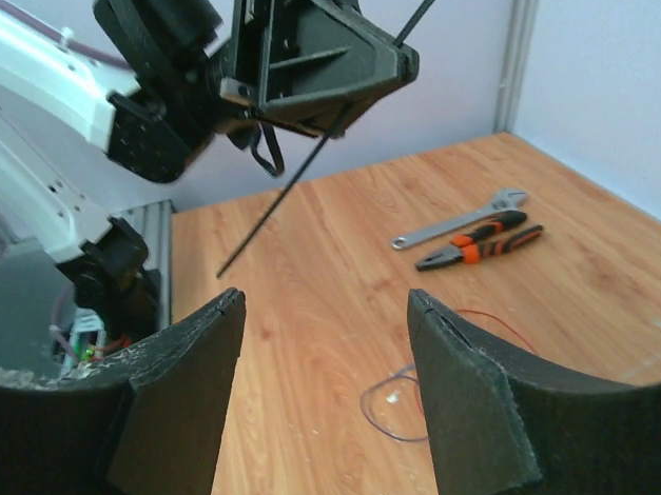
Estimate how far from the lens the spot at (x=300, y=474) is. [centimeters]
roughly 37.9 cm
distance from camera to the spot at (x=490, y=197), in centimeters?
roughly 69.1 cm
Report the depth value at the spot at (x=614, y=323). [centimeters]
roughly 47.1 cm
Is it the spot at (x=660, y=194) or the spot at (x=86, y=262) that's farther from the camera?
the spot at (x=660, y=194)
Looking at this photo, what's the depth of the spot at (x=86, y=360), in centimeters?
roughly 51.4 cm
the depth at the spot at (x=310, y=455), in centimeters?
roughly 39.2 cm
